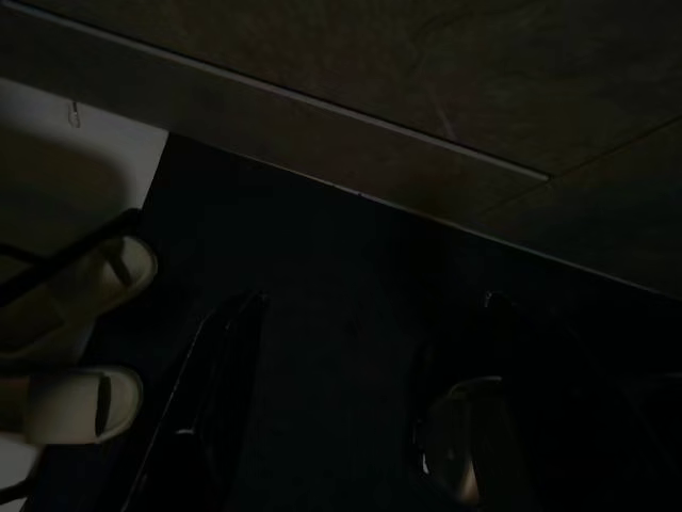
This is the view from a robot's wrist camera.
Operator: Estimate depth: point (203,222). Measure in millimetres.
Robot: Around 668 mm.
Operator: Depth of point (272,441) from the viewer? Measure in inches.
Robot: Around 25.1 in.
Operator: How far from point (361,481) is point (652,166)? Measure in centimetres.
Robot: Around 55.0 cm.
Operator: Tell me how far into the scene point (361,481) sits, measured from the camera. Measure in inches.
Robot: Around 25.2 in.
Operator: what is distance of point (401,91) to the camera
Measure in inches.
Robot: Around 13.1 in.
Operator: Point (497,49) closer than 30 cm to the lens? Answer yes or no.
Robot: Yes.
